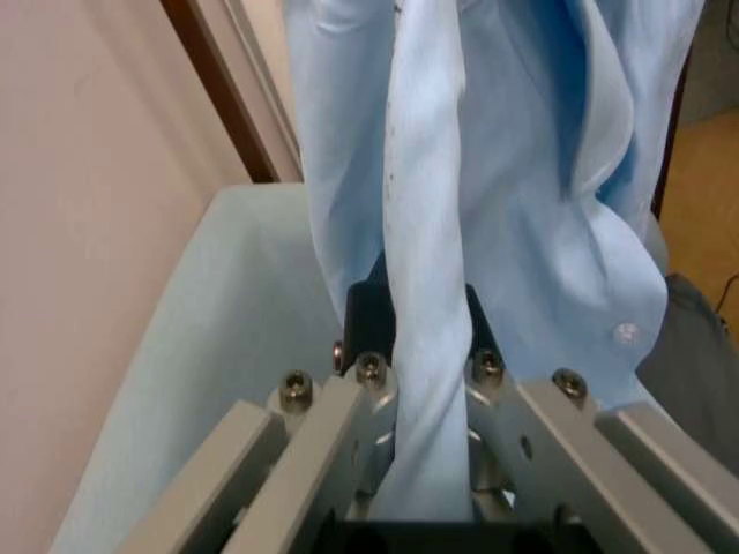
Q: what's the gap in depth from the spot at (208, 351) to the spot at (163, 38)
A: 19.8 cm
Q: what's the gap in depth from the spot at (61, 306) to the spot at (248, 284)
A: 12.3 cm
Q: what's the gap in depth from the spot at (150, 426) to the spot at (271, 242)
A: 18.0 cm
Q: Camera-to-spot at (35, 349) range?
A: 40.2 cm
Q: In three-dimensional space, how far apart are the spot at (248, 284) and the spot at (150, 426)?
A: 19.7 cm
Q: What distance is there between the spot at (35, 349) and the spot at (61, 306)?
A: 4.9 cm
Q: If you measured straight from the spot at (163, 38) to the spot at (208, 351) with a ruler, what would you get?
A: 48.4 cm
